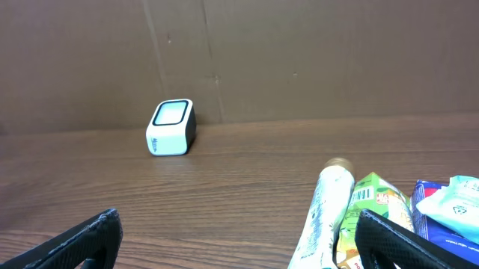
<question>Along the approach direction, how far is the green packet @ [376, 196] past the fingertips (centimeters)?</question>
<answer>14.9</answer>
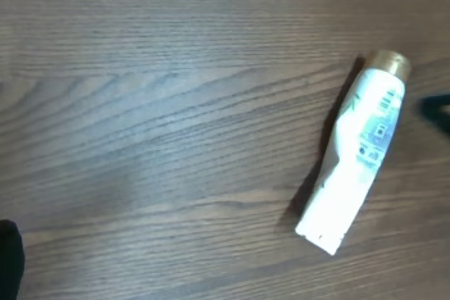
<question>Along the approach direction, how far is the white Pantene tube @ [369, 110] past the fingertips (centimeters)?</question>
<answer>29.9</answer>
